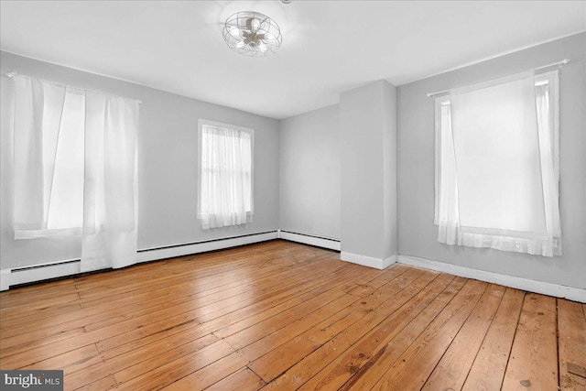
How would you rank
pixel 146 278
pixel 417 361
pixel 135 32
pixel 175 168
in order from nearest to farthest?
pixel 417 361
pixel 135 32
pixel 146 278
pixel 175 168

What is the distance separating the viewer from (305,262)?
12.4 ft

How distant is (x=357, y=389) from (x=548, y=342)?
1.53 m

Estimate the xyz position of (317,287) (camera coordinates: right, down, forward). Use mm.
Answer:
(276, 1043, 2783)

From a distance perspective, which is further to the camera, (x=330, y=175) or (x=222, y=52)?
(x=330, y=175)

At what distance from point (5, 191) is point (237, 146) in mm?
3125

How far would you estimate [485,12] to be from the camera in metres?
2.13

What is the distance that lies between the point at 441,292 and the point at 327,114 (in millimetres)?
3475

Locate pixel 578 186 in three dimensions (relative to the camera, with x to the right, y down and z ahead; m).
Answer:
(2.79, -0.09, 2.39)

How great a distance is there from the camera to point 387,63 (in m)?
3.01

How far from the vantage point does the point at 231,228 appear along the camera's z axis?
4789 mm

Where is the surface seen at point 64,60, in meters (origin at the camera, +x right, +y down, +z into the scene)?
(-2.77, -1.63, 2.97)

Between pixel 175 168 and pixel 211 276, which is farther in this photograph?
pixel 175 168

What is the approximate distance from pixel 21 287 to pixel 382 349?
3853 millimetres

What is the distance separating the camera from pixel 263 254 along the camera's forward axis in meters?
4.26

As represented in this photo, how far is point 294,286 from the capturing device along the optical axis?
9.22 ft

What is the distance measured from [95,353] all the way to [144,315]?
52cm

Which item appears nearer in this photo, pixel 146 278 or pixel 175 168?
pixel 146 278

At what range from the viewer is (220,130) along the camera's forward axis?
4594 mm

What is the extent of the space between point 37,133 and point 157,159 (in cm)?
134

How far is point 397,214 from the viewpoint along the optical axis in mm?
3697

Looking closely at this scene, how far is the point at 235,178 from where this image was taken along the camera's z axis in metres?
4.80

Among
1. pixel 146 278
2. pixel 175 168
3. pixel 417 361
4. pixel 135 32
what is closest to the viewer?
pixel 417 361
